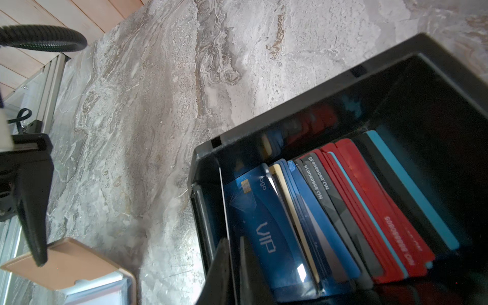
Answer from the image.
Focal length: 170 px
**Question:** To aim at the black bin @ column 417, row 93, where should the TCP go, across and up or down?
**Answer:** Before approaching the black bin, the arm must first move 10.4 cm to the right and 7.1 cm up.

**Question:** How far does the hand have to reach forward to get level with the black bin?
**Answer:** The approach-axis offset between the TCP and the black bin is 3.4 cm.

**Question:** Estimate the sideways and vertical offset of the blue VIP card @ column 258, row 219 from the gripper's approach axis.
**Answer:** To center the blue VIP card @ column 258, row 219 on the tool axis, the gripper moves 2.3 cm to the right and 2.8 cm down.

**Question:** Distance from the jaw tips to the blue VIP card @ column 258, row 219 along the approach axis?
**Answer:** The forward distance from the fingertips along the approach axis to the blue VIP card @ column 258, row 219 is 4.3 cm.

